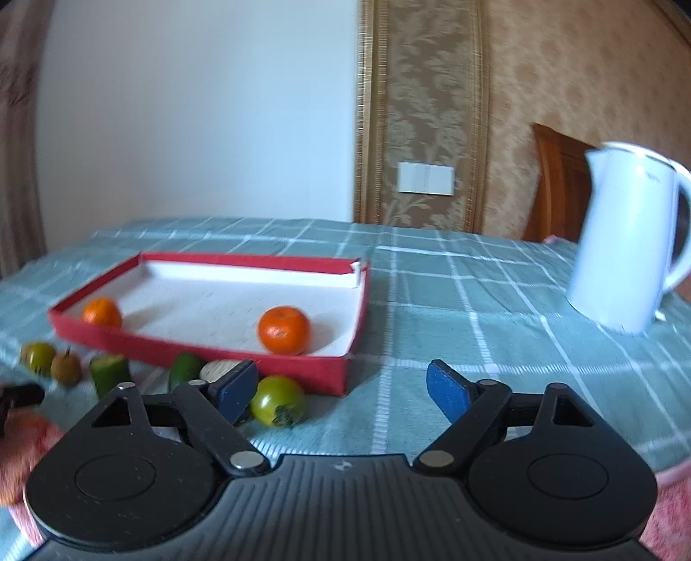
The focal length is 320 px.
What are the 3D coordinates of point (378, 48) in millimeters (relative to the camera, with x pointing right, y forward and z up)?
(104, 730, 682)

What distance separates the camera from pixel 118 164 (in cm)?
84.7

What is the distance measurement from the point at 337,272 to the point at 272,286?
0.260ft

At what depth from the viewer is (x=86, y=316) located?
23.9 centimetres

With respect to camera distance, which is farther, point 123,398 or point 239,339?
point 239,339

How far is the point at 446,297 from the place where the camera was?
14.89 inches

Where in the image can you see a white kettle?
[626, 242]

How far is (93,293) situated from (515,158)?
3.980ft

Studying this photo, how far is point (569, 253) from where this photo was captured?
23.96 inches

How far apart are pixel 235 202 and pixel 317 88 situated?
17.31 inches

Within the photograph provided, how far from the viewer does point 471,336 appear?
0.297 metres

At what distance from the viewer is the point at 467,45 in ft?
2.449

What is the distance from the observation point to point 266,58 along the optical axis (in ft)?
2.581

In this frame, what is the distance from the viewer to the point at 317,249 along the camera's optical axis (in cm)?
53.2

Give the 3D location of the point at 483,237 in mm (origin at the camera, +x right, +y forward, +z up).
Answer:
(310, 661, 110)

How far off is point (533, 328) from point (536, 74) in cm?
110.6

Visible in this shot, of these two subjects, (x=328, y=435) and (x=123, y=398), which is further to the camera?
(x=328, y=435)

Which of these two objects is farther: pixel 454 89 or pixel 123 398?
pixel 454 89
